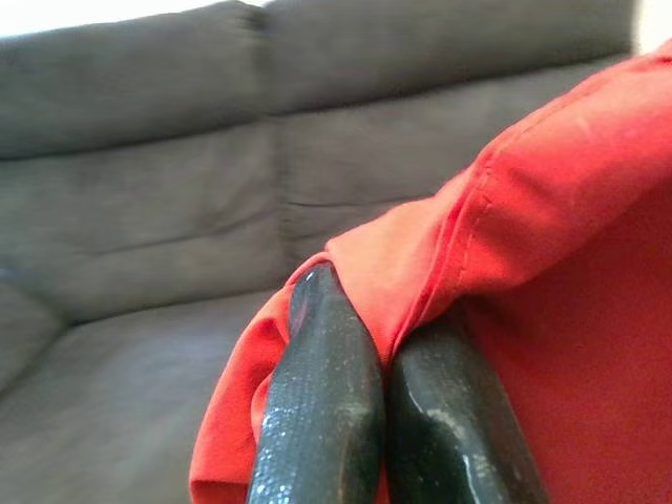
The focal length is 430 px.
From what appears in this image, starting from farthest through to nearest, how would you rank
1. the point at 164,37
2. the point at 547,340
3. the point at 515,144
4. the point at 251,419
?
1. the point at 164,37
2. the point at 251,419
3. the point at 547,340
4. the point at 515,144

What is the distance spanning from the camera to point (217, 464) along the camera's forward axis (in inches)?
4.13

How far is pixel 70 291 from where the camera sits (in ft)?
2.721

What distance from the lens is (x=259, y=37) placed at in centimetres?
78.0

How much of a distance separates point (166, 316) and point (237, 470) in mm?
763

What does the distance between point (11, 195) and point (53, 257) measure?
0.141m

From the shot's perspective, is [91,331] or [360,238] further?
[91,331]

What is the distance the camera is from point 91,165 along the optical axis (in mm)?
818

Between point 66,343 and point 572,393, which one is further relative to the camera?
point 66,343

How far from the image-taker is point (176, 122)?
2.651 ft

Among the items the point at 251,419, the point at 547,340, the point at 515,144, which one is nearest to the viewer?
the point at 515,144

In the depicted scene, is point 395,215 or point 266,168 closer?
point 395,215

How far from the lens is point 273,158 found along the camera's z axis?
835 millimetres

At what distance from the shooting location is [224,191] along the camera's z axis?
825 millimetres

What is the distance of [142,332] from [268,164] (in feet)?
1.275

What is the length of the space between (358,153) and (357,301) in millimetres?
779

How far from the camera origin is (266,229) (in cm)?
84.1

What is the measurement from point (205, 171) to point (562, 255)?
0.831 metres

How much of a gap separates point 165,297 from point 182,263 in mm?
79

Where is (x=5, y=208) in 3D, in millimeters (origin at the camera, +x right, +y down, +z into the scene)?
(-645, -79, 812)

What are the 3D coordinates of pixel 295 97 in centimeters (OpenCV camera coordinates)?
(-8.8, -28.9, 80.8)

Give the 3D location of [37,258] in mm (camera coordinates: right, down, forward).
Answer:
(-590, 18, 819)

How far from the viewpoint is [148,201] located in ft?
2.680
